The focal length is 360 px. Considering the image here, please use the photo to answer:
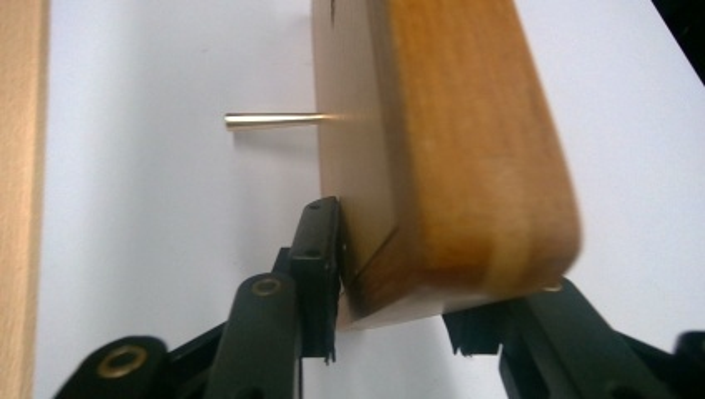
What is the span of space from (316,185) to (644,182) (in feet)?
0.81

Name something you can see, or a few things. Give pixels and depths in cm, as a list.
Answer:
- block (449, 142): 4.5 cm

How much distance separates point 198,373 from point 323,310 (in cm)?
2.5

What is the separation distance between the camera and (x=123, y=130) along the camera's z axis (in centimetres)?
15.1

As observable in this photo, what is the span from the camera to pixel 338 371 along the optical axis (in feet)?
0.48

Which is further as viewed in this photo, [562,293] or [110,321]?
[110,321]

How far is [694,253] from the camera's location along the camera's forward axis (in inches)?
9.82

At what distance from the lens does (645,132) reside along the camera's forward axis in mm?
286

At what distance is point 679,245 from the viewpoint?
9.73 inches

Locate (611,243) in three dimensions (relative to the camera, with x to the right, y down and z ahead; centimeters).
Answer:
(16.2, 2.8, 22.4)

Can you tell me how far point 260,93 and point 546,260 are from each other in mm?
162

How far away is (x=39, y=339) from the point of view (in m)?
0.12

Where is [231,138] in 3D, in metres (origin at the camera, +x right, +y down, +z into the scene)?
(-0.055, -0.028, 0.165)

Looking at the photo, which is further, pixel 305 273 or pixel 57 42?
pixel 57 42

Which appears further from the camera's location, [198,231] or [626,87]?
[626,87]

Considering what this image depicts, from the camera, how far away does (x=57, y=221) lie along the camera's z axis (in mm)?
133

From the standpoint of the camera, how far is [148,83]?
0.527 feet

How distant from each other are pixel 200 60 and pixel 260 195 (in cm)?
7.4
